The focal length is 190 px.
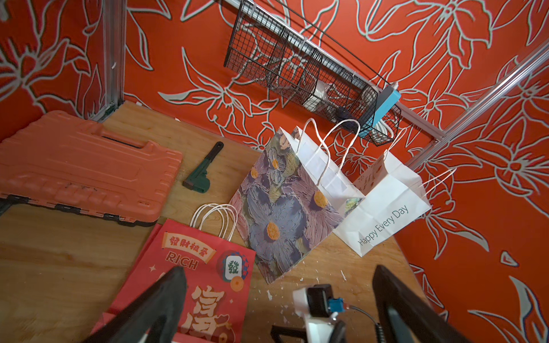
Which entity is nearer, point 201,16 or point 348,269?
point 201,16

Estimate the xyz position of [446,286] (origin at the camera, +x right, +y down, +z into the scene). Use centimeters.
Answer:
(63.0, 42.3, 71.6)

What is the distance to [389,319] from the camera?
82 millimetres

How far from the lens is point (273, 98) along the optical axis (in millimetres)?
663

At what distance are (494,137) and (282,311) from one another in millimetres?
939

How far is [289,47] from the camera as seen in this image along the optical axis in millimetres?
569

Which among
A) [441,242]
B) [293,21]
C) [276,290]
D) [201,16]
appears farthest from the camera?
[441,242]

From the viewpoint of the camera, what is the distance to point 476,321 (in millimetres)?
625

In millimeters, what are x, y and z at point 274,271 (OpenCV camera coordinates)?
(-6, 218, 422)

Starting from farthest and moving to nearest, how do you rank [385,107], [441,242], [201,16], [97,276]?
[441,242] > [385,107] > [201,16] > [97,276]

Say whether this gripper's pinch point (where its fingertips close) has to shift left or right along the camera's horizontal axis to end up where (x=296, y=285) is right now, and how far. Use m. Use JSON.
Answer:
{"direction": "right", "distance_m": 0.046}

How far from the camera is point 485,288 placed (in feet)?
2.060

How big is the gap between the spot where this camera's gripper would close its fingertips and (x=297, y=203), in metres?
0.269

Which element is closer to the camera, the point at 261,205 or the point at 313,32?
the point at 261,205

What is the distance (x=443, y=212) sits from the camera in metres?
0.791

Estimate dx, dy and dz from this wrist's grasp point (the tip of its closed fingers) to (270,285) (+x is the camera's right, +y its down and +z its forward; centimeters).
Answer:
(-1.7, 21.0, 35.1)

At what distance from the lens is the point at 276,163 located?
0.390 meters

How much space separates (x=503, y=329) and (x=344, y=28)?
96.4cm

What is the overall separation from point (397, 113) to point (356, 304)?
0.645m

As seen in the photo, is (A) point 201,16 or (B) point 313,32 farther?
(B) point 313,32

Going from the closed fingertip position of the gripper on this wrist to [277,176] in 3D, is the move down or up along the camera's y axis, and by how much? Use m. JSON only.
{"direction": "up", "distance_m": 0.030}

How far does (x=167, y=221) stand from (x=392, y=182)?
57.3 cm

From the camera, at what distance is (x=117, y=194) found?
36.0 centimetres

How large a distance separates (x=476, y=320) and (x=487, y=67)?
81.3 cm

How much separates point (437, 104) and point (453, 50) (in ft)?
0.619

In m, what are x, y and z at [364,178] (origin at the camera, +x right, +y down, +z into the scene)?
(0.323, 0.045, 0.718)

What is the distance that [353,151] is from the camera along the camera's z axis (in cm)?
87.4
